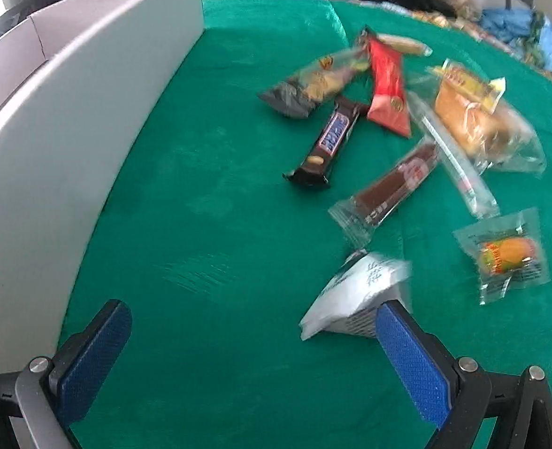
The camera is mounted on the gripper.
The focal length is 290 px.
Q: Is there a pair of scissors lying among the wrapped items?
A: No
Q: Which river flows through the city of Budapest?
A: The Danube
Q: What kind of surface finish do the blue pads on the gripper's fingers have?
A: Fine textured grid
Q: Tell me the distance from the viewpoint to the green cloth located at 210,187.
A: 0.184m.
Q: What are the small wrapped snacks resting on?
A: The small wrapped snacks are resting on a green cloth-like surface.
